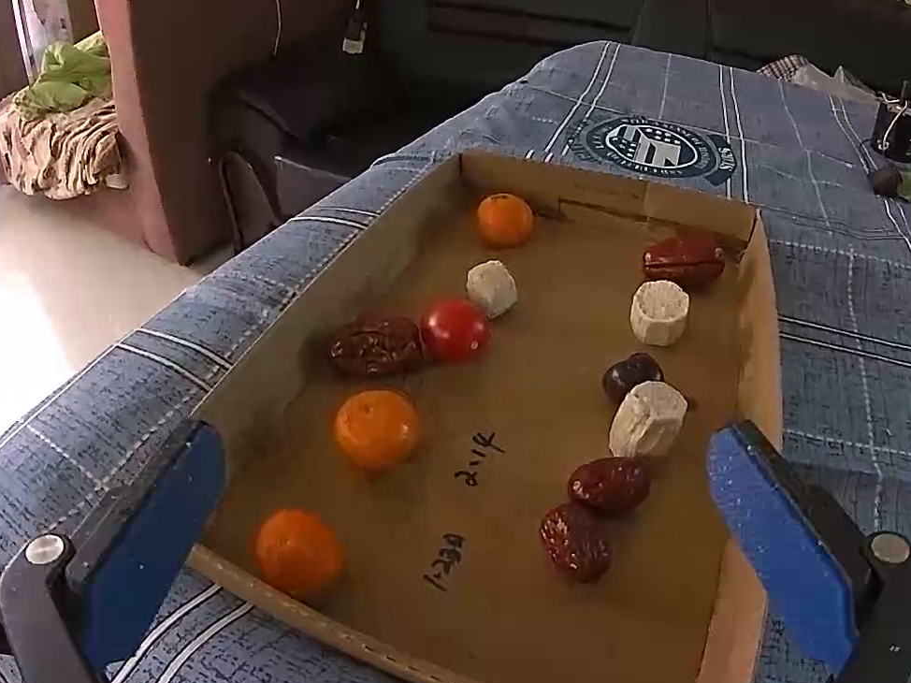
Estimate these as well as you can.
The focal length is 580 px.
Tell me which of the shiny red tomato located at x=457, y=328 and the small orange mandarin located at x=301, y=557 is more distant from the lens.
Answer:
shiny red tomato
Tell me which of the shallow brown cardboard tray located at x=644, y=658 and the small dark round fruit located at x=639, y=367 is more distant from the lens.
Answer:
small dark round fruit
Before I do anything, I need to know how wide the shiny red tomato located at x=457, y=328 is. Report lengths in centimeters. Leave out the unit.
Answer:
2.9
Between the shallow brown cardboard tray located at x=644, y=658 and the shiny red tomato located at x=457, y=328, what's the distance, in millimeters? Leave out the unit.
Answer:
158
